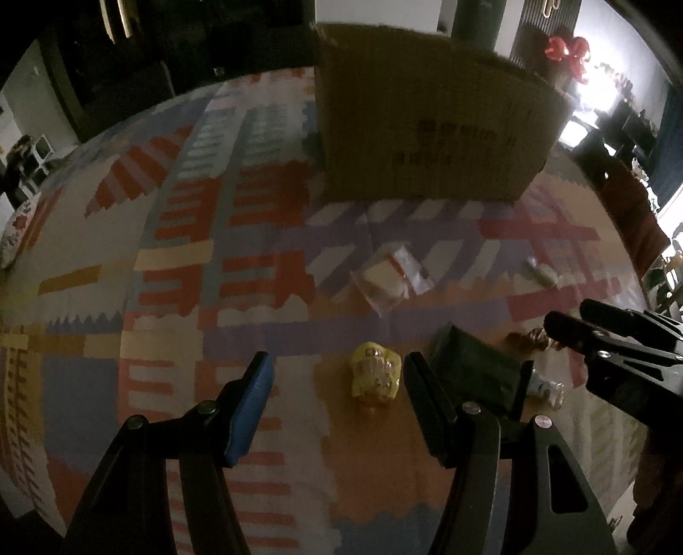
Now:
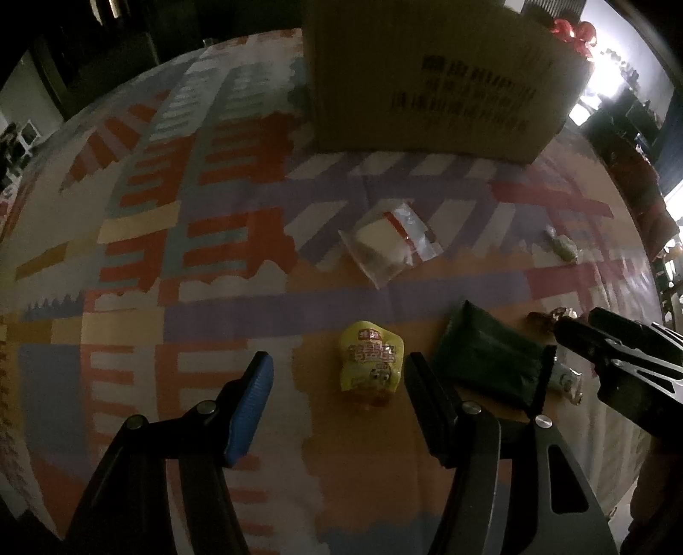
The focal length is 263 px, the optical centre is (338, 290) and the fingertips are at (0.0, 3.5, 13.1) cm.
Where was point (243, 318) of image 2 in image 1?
[273, 340]
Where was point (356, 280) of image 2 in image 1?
[363, 310]
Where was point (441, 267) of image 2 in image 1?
[433, 298]
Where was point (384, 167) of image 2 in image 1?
[386, 214]
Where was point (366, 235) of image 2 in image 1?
[372, 273]
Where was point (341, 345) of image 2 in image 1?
[352, 361]
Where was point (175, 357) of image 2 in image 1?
[213, 372]
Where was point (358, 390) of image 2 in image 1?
[365, 396]
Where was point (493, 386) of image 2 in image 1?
[478, 395]
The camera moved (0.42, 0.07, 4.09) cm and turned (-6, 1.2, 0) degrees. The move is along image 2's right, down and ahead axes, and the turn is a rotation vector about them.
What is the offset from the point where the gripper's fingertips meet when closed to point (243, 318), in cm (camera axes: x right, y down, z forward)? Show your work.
Match in image 1: (273, 340)
Lens distortion: small
With the camera's turn undone = (273, 340) rotated by (6, -1.2, 0) degrees = (268, 312)
Disparity in x = 268 - 243 = 25 px
Pixels from centre = 268 - 338 = -70 px
Depth = (focal length * move right - pixels from centre * move ahead) / disparity = (263 * 0.42 - (-70) * 4.09) / 25 = (110.46 - (-286.3)) / 25 = 396.76 / 25 = 15.9 cm
Right of the camera ≈ -6.0 cm
Down from the camera ≈ 1.8 cm
From the fingertips = (right, down, depth) - fingertips = (-6.0, 1.8, 15.9) - (0.0, 3.5, 13.1) = (-6.0, -1.7, 2.8) cm
Would closing now pinch that exact spot? no
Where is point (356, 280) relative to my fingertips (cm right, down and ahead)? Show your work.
Match in image 1: (363, 310)
Lens distortion: small
With the camera's turn undone = (363, 310) rotated by (6, -1.2, 0) degrees = (357, 282)
Disparity in y = 282 - 280 = 2 px, too small to triangulate
Depth ≈ 15.8 cm
Right of the camera = (x - centre x) * depth / focal length = (356 - 338) * 15.8 / 263 = 1.1 cm
Down from the camera = (y - centre y) * depth / focal length = (280 - 290) * 15.8 / 263 = -0.6 cm
From the fingertips = (right, down, depth) - fingertips = (1.1, -0.6, 15.8) - (0.0, 3.5, 13.1) = (1.1, -4.1, 2.7) cm
Would closing now pinch that exact spot? no
